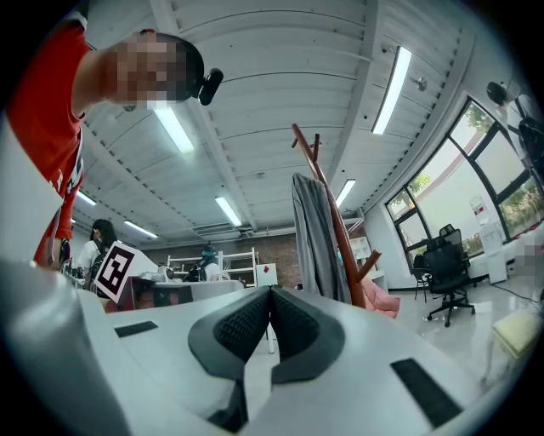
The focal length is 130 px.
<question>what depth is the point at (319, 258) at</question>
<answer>approximately 26.3 cm</answer>
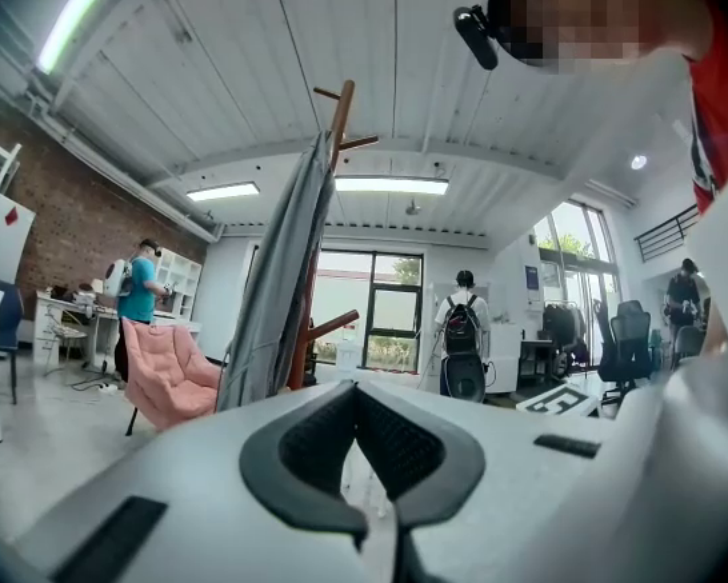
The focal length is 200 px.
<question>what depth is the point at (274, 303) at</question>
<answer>approximately 19.8 cm</answer>
